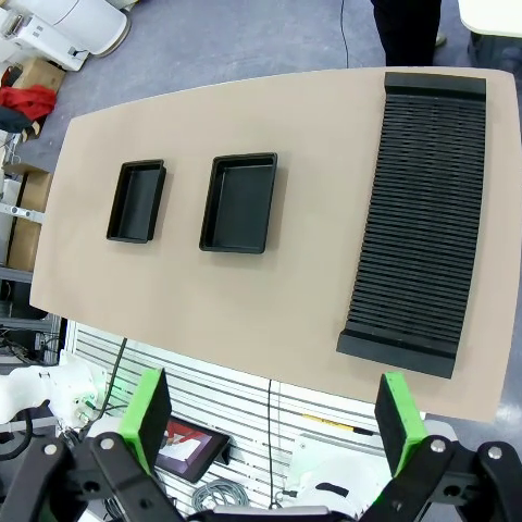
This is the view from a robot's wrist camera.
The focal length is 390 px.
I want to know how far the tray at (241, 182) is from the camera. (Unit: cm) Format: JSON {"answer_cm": 74}
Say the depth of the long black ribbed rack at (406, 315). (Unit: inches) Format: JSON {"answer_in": 22}
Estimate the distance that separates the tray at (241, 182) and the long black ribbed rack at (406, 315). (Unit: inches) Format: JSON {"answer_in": 16}
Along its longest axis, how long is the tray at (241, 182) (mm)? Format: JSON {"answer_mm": 187}
